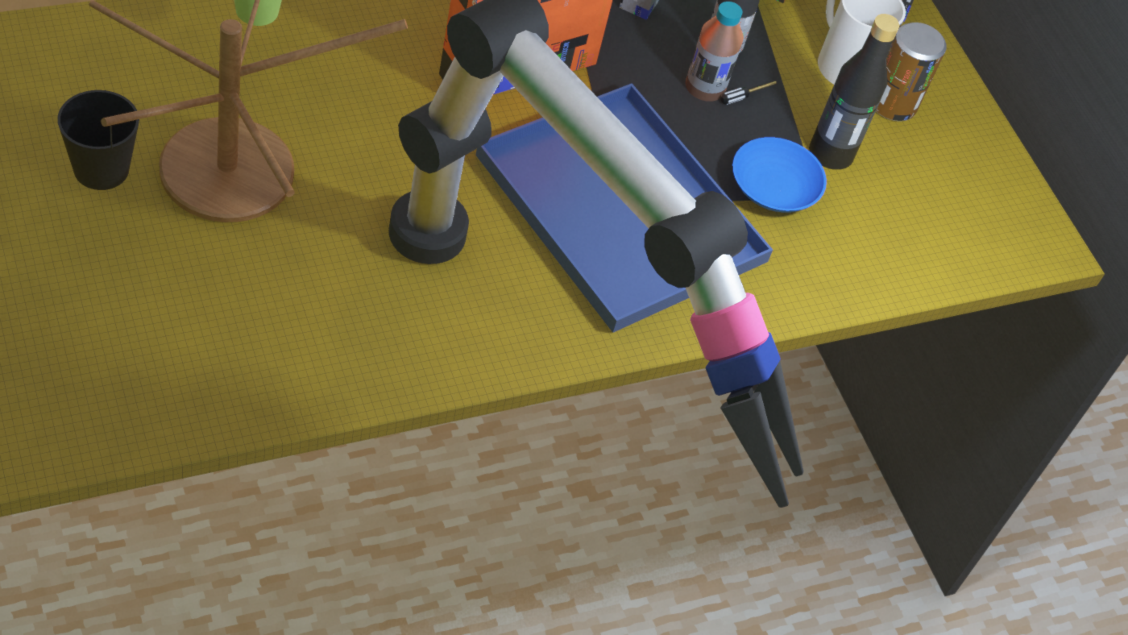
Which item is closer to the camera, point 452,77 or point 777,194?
point 452,77

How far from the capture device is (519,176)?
2.197 meters

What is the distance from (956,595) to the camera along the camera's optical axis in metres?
3.027

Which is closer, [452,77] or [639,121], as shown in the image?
[452,77]

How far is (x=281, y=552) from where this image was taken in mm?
2866

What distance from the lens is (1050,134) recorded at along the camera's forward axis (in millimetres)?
2514

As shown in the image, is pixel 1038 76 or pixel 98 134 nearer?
pixel 98 134

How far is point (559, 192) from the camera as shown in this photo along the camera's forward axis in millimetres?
2192

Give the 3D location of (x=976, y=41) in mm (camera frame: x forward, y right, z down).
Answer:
(2641, 602, -403)

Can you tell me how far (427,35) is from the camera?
91.27 inches

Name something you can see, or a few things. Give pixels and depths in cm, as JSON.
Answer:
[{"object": "bottle", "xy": [854, 98], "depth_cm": 219.6}, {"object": "screwdriver", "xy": [740, 93], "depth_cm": 232.8}]

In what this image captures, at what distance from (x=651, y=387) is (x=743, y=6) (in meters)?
1.024

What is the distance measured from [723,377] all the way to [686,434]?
1.374 m

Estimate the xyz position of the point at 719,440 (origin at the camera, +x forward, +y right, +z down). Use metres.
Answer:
(3.134, 0.269, 0.213)

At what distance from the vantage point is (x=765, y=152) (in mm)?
2274

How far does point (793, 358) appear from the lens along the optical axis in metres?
3.268

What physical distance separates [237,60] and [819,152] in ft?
2.474

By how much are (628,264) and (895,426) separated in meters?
1.080
